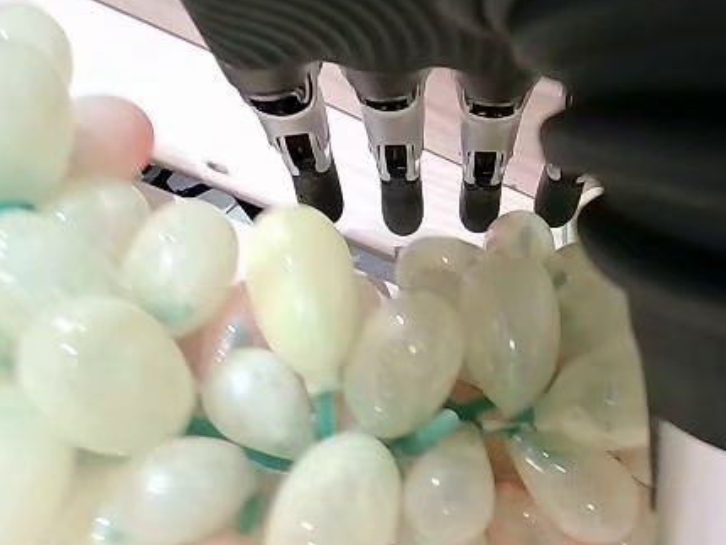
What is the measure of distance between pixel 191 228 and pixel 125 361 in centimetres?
3.3

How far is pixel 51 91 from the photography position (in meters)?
0.12

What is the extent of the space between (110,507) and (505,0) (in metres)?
0.09

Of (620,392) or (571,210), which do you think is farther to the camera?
(571,210)

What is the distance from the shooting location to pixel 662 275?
0.05 m

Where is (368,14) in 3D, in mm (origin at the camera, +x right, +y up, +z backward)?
(1, 34, -76)

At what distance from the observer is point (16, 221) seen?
0.360 ft

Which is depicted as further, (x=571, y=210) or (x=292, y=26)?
(x=571, y=210)

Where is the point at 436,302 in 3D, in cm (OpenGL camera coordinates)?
(1.5, -0.6, -10.4)

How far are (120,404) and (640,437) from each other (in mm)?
93

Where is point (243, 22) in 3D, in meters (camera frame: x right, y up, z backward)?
(-0.016, 0.035, -0.085)

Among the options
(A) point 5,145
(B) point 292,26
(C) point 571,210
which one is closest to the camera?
(B) point 292,26

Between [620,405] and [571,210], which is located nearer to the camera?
[620,405]

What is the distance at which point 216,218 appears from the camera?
12.2cm

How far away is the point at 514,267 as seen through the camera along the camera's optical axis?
0.346 feet

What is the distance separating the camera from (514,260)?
0.11 m

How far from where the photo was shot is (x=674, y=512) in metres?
0.06

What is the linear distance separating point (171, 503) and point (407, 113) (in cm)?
9.7

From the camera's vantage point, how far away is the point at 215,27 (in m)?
0.09

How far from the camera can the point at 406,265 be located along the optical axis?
5.16 inches

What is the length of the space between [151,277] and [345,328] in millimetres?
40

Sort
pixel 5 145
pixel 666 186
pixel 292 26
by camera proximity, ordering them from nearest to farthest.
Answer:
pixel 666 186 < pixel 292 26 < pixel 5 145
